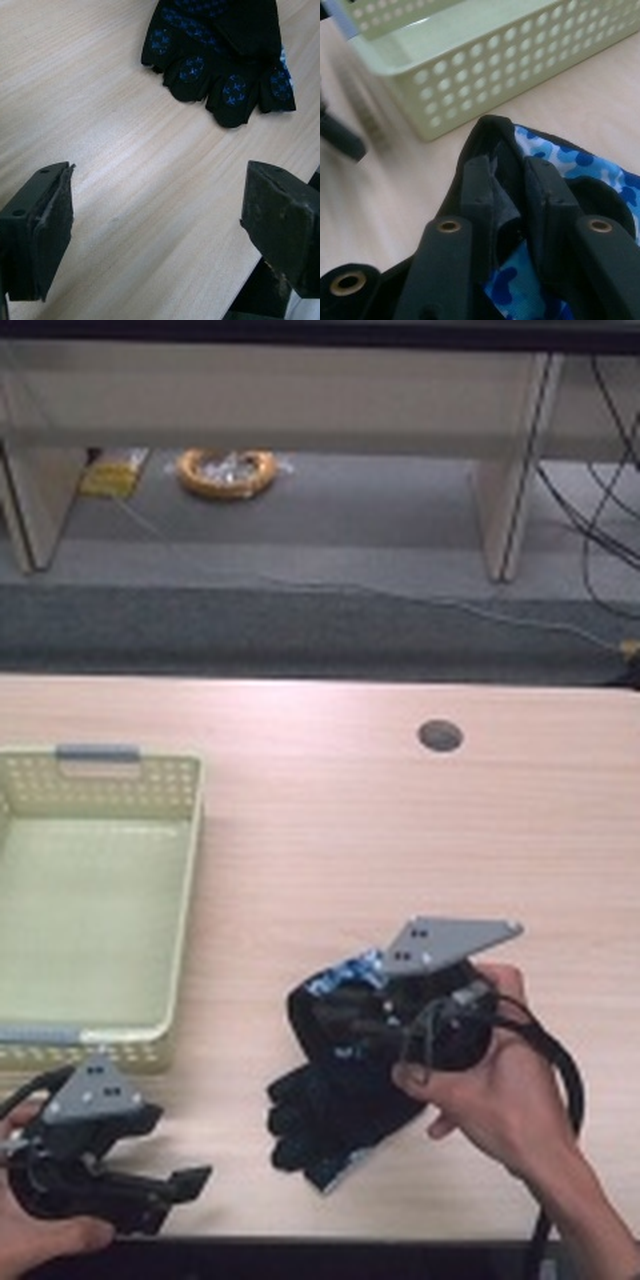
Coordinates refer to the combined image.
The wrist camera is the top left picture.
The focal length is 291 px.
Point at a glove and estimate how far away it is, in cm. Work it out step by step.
Location: (225, 60)
Endpoints: (143, 64), (286, 64)
Size in pixels = 286 − 143 = 143 px
True size ≈ 8.7 cm
Distance = focal length × true size ÷ size in pixels = 291 × 8.7 ÷ 143 = 17.7 cm
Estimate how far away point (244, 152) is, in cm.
15.3
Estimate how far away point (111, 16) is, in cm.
17.8
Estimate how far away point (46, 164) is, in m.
0.128
